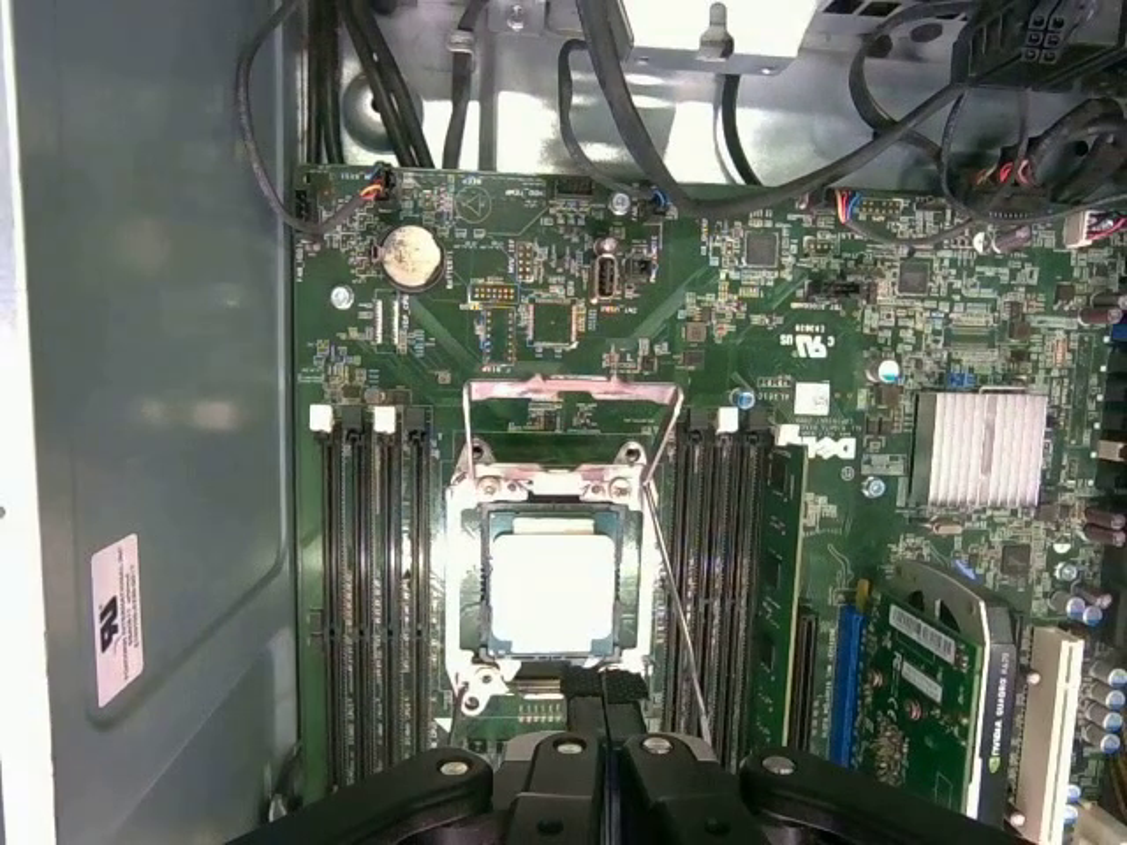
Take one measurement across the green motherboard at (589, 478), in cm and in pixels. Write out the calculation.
Real size ≈ 30.6 cm
Edges: (295, 485), (1096, 467)
Size in the image = √((1096 - 295)² + (485 - 467)²) = 801 px
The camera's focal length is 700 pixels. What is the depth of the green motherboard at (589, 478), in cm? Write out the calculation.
Depth = focal length × real size / size in the image = 700 × 30.6 / 801 = 26.7 cm
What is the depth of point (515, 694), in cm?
26.0
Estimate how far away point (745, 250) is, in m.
0.251
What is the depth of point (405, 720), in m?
0.259
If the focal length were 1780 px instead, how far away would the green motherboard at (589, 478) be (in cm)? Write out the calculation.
Depth = focal length × real size / size in the image = 1780 × 30.6 / 801 = 68.0 cm
